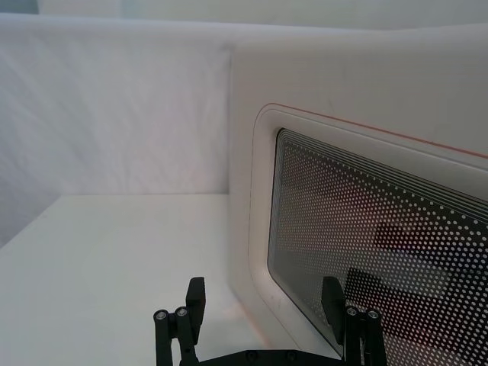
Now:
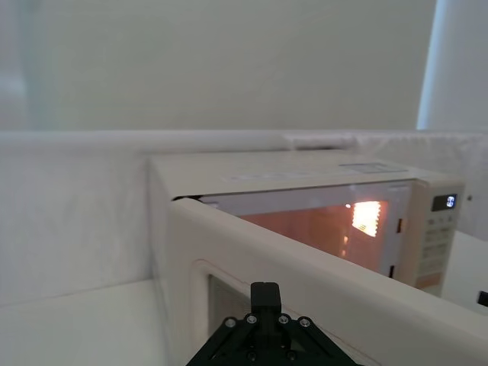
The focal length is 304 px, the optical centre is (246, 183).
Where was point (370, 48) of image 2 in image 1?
out of view
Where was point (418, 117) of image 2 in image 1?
out of view
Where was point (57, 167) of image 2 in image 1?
[140, 57]
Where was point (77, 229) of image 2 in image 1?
[157, 127]
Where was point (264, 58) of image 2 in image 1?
out of view
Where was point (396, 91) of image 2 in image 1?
out of view
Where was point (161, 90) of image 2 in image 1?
out of view
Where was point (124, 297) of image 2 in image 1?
[198, 204]
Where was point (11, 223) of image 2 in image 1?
[100, 113]
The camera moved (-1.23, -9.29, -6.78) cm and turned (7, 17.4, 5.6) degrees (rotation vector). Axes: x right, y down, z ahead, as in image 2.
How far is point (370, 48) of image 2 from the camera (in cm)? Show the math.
Match in image 1: out of view, so can't triangulate
Estimated depth ≈ 85.7 cm
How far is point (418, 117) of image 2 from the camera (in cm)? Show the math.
Match in image 1: out of view, so can't triangulate
Estimated depth ≈ 104.9 cm
